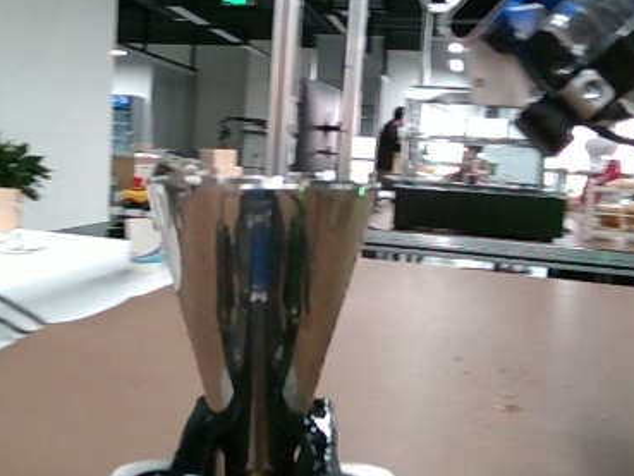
Along the optical axis, the point at x=423, y=234 is offset behind the point at x=622, y=79 by 1.48 m.
The point at x=617, y=224 sits 2.05 m from the camera.
Measured from the camera, the farther of the point at x=60, y=451 and the point at x=16, y=317 is the point at x=16, y=317.
The distance separating the point at x=4, y=250 and the point at x=60, y=451 is roughly 0.88 m.
The z-distance from the camera to the point at x=4, y=250 is 1.21 m.
